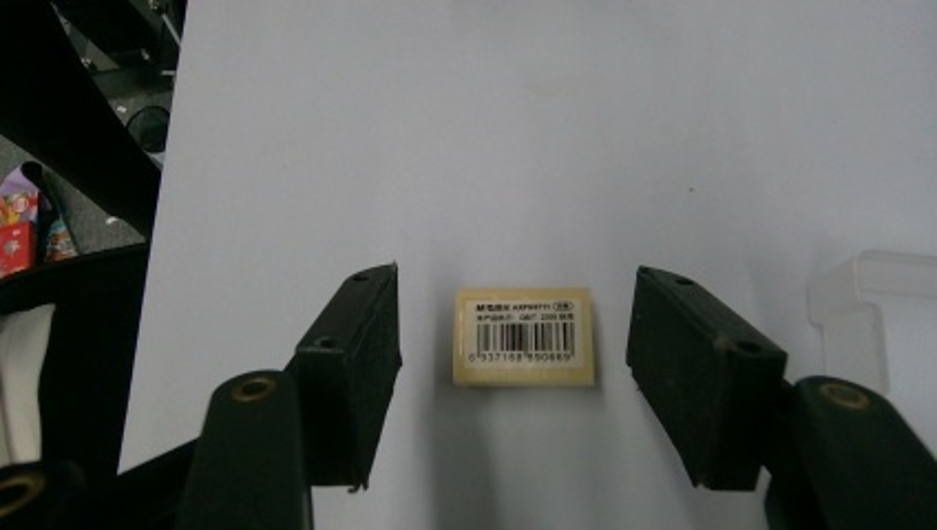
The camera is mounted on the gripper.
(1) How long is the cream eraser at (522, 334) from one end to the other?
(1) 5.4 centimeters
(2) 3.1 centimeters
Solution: 2
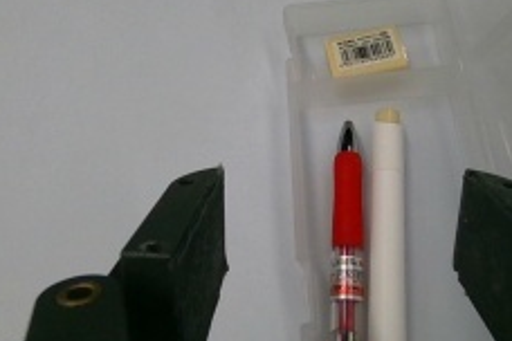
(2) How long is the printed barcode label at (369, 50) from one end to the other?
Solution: 3.2 centimeters
